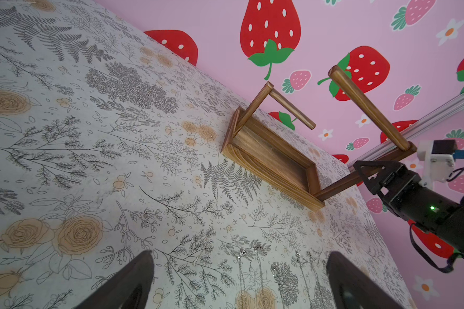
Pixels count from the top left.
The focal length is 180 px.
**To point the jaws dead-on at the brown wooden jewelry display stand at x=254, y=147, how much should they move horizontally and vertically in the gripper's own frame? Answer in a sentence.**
The in-plane displacement from the gripper axis to the brown wooden jewelry display stand at x=254, y=147 amounts to 2.3 cm right and 9.5 cm down.

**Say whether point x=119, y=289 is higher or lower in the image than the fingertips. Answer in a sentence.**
In the image, point x=119, y=289 appears lower than the fingertips.

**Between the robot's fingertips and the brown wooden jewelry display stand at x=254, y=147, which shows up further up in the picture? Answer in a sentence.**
The brown wooden jewelry display stand at x=254, y=147 is further up in the picture.

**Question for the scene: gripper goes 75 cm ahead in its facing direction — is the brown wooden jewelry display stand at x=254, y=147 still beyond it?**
no

